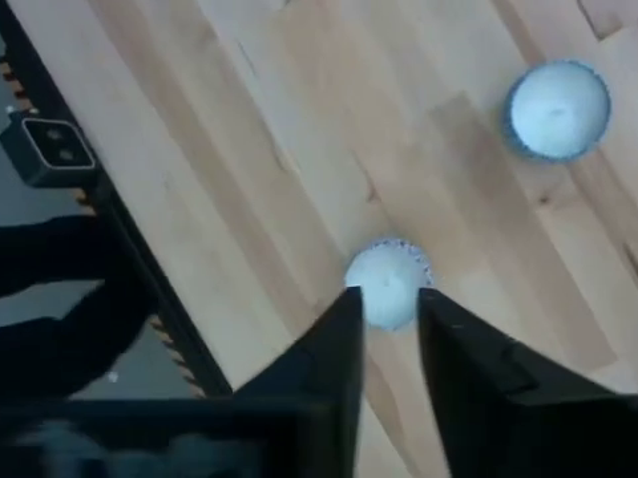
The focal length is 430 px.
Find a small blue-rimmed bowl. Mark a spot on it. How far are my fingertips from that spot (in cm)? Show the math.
Where the fingertips would meet: pixel (400, 309), depth ≈ 10.9 cm
Small blue-rimmed bowl: pixel (556, 110), depth ≈ 26.3 cm
Forward = object depth − fingertip depth = 26.3 − 10.9 = 15.4 cm
Right of the fingertips ≈ 11.1 cm
Down from the fingertips ≈ -9.5 cm
Distance = √(forward² + right² + down²) = √(15.4² + 11.1² + (-9.5)²) = 21.2 cm
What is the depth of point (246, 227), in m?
0.337
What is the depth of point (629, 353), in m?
0.294
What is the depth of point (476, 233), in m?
0.304
